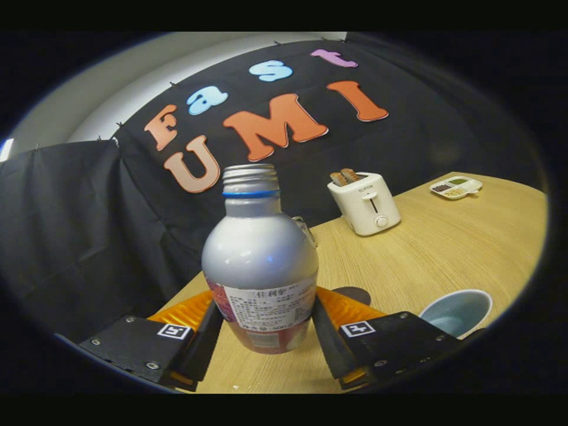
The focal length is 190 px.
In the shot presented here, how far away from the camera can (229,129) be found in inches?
29.84

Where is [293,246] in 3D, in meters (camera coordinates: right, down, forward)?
(0.005, 0.019, 0.095)

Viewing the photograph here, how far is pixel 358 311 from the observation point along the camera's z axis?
98 mm

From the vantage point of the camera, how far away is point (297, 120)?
2.311 feet

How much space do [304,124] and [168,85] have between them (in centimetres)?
85.6

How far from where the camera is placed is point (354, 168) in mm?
733

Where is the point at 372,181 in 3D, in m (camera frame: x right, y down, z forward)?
(0.207, -0.083, 0.415)

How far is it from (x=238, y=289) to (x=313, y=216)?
0.761 metres

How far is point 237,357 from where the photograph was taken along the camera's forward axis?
25.0cm

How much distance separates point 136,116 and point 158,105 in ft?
0.665

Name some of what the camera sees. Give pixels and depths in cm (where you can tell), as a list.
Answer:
- small white divided dish (455,187)
- light blue cup (455,310)
- white toaster (366,205): 43.4 cm
- silver bottle (260,260): 8.7 cm
- wooden table (438,248)
- dark round coaster (354,294)

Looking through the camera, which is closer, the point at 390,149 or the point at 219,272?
the point at 219,272

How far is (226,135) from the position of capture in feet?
2.529

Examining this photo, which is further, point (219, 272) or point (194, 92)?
point (194, 92)

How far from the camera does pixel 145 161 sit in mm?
867

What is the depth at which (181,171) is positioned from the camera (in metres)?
0.866

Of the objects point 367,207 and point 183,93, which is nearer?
point 367,207

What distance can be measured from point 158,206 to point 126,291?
0.593m
